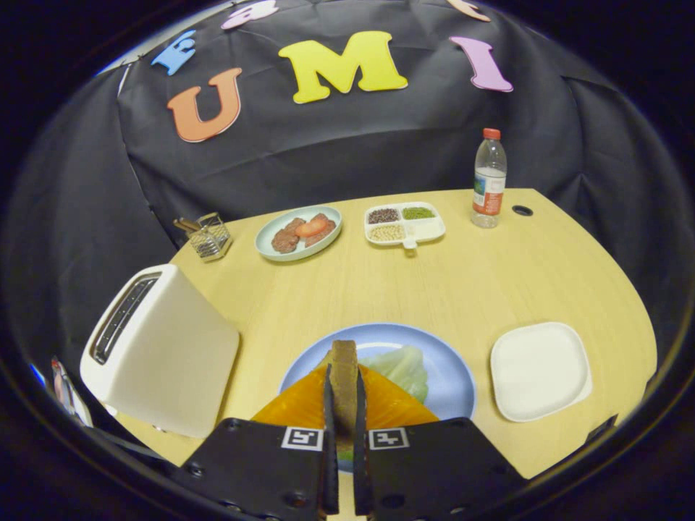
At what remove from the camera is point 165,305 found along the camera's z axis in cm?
17.8

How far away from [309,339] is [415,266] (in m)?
0.215

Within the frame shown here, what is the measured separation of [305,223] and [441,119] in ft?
1.858

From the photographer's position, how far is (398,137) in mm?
613

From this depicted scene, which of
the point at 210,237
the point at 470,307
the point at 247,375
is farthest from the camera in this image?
the point at 210,237

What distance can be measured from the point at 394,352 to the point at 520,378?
0.524 feet

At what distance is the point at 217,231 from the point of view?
52.3 cm

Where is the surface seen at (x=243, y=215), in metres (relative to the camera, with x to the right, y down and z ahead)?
(-0.384, -0.193, 0.788)

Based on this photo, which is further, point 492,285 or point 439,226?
point 439,226

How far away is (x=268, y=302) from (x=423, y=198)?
475mm

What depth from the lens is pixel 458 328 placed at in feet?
0.866

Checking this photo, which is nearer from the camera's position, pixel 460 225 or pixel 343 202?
pixel 460 225

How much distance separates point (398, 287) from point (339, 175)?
1.693 feet

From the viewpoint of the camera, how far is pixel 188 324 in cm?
20.5

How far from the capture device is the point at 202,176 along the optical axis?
0.679 meters

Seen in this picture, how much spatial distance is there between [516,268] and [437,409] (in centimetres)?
29.2

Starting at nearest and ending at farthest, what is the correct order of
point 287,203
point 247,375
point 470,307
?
point 247,375 < point 470,307 < point 287,203

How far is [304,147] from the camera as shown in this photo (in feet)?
2.110

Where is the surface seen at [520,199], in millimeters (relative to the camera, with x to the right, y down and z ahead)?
(488, -204, 505)

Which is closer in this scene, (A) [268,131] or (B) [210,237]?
(B) [210,237]

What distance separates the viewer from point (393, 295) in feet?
1.103

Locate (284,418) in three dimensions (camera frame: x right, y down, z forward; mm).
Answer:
(-27, 75, 72)

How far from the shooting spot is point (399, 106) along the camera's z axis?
54.3 centimetres
